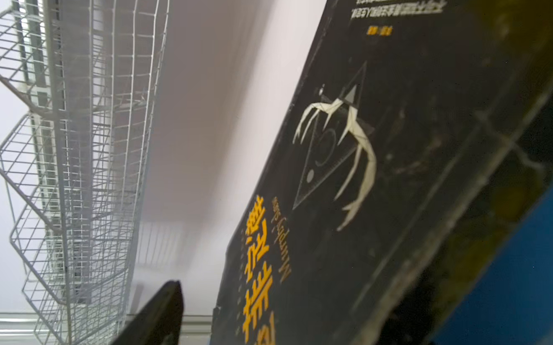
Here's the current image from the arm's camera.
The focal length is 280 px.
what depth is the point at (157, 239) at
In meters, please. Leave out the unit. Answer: 0.536
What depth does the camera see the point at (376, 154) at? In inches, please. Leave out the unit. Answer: 3.4
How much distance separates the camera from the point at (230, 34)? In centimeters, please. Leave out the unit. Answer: 31.5
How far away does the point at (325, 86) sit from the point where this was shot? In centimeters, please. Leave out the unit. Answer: 14.6
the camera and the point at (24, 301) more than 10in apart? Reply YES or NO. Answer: YES
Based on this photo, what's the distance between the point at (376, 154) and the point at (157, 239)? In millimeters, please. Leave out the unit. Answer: 528
